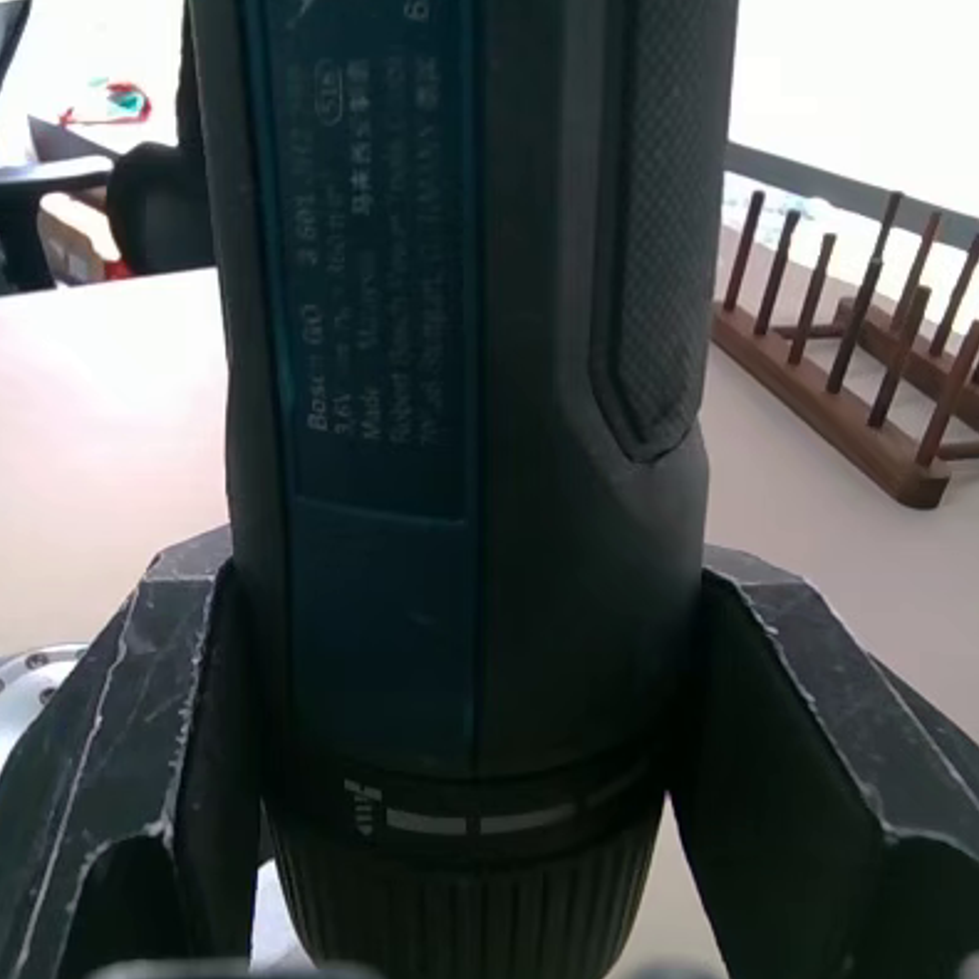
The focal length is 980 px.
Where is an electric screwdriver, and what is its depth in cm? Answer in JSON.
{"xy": [464, 58], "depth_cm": 5.6}
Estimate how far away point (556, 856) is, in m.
0.08
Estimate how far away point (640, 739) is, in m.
0.08
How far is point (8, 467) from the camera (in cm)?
46.7
